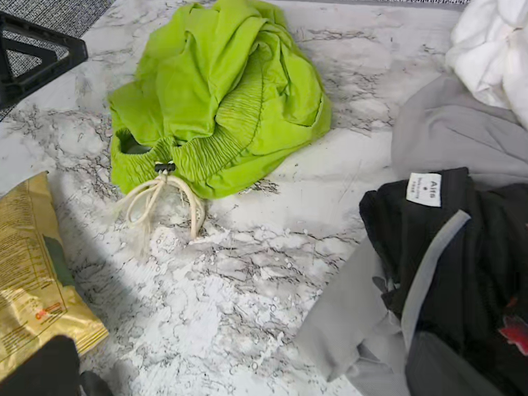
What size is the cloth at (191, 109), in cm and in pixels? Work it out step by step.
True size ~ 25.0 cm
Edges: (111, 157), (297, 48)
Size in pixels = sqrt((297 - 111)**2 + (157 - 48)**2) = 216 px
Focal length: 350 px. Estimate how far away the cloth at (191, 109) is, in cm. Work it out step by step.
Depth = focal length * true size / size in pixels = 350 * 25.0 / 216 = 40.5 cm
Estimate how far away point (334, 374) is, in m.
0.268
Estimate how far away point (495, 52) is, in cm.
31.4
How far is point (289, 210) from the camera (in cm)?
37.6
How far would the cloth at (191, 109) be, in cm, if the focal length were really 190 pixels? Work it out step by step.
Depth = focal length * true size / size in pixels = 190 * 25.0 / 216 = 22.0 cm
